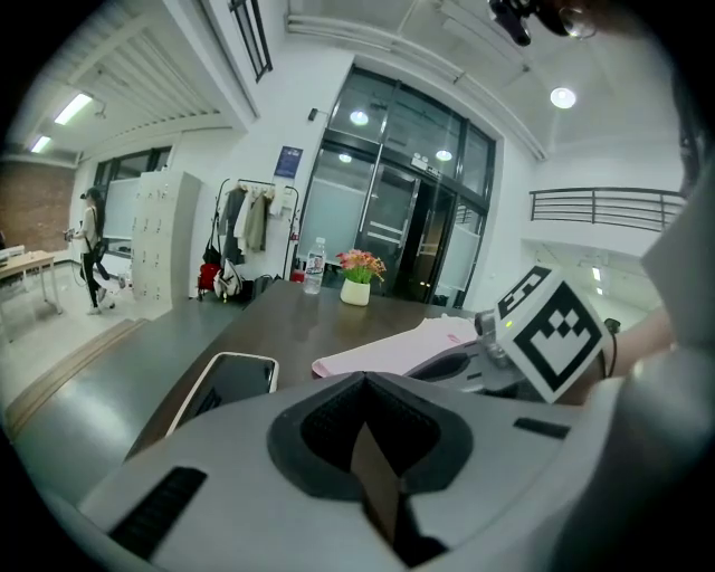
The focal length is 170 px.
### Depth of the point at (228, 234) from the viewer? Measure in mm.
approximately 1621 millimetres

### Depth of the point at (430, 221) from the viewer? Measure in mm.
approximately 2983 millimetres

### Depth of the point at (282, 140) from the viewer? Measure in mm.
approximately 1743 millimetres

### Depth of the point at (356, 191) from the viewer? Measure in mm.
approximately 2465 millimetres

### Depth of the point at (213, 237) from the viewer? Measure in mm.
approximately 1708 millimetres

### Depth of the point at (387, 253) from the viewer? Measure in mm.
approximately 2788 millimetres

